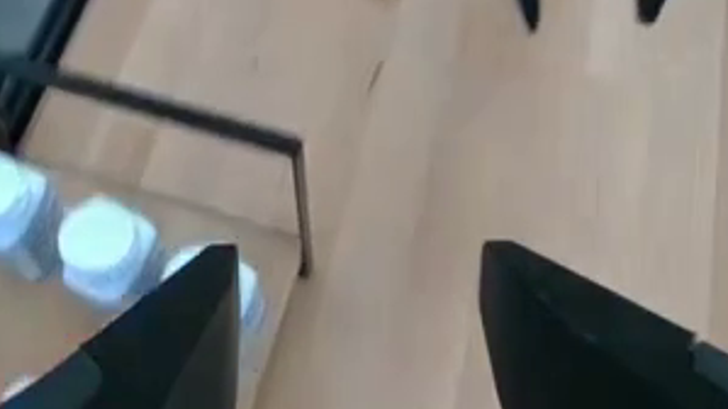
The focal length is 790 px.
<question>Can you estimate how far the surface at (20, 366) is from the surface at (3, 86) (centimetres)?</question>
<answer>~21.3 cm</answer>
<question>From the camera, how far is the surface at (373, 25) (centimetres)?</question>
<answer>~59.5 cm</answer>
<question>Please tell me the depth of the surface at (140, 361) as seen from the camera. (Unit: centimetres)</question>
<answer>~7.1 cm</answer>
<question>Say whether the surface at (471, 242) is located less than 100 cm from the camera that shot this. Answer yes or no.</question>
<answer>yes</answer>
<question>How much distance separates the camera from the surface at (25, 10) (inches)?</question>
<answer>~61.4 in</answer>
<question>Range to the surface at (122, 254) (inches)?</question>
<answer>~15.2 in</answer>
